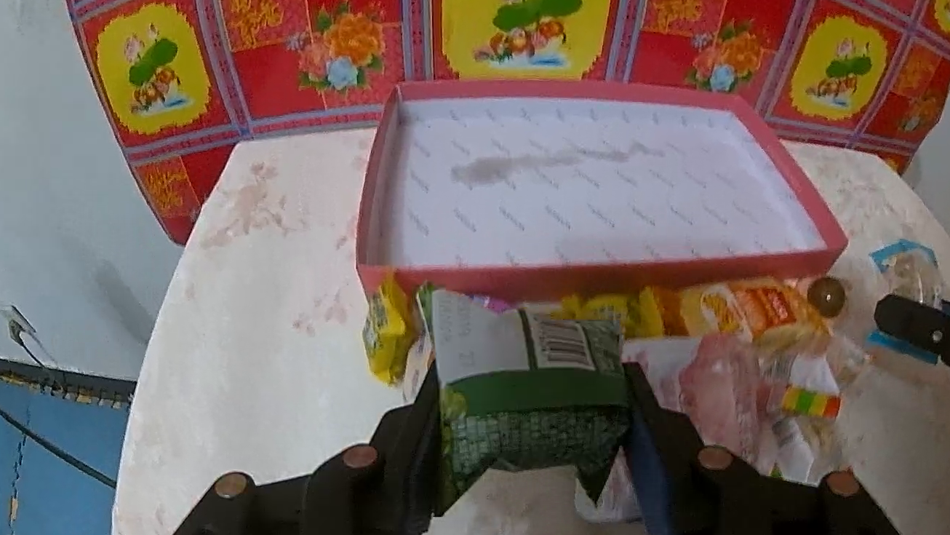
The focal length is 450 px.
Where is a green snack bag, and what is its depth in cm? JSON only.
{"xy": [532, 389], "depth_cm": 9.1}
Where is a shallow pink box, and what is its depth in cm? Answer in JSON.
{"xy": [512, 191], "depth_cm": 27.3}
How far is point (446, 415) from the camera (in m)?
0.09
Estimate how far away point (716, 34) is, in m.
0.29
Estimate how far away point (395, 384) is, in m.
0.18
